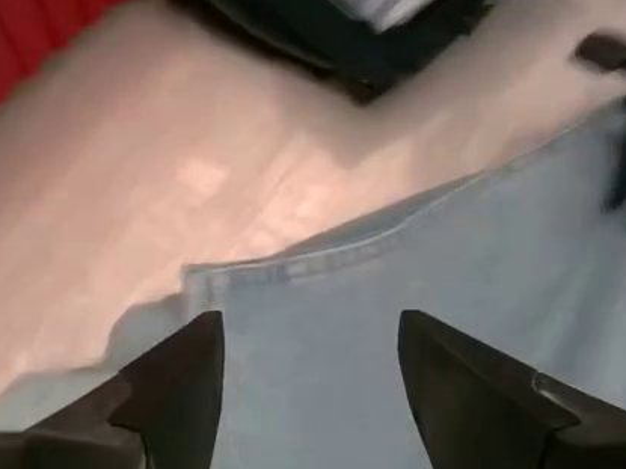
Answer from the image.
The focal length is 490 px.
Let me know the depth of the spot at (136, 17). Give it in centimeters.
40.4
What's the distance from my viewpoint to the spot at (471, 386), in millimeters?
76
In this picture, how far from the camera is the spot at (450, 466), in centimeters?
8.4
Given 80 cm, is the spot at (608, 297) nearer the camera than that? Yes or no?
Yes.
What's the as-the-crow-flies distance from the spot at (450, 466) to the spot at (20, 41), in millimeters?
370
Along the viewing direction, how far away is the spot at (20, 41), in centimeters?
32.1
